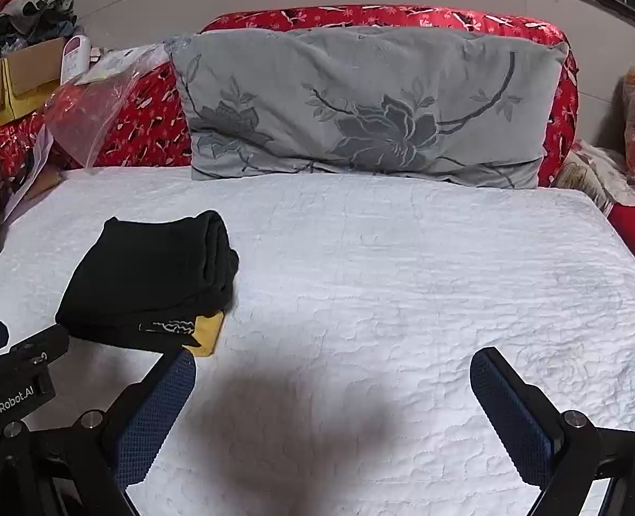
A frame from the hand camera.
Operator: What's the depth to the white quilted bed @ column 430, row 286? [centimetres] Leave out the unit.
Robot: 32
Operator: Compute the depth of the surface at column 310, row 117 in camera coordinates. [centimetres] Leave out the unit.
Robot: 46
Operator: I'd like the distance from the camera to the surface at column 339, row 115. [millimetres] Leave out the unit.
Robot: 456
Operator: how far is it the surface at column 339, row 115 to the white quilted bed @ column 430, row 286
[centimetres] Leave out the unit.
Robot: 29
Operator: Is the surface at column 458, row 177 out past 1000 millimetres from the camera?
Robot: no
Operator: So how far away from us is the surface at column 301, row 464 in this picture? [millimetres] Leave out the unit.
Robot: 199
